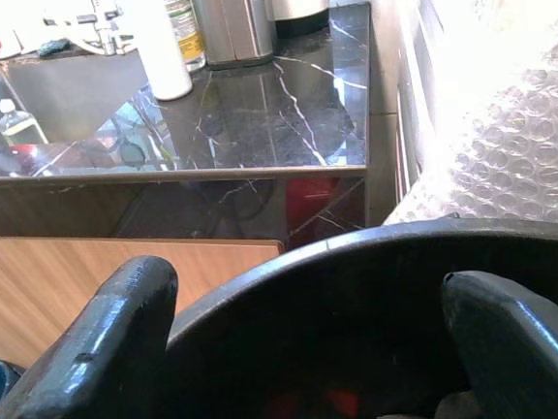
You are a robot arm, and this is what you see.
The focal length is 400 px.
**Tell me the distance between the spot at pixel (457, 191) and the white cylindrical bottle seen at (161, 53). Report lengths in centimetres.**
47.5 cm.

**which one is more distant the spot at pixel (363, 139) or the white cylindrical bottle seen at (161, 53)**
The white cylindrical bottle seen at (161, 53).

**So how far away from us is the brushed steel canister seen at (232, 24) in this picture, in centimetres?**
58.6 cm.

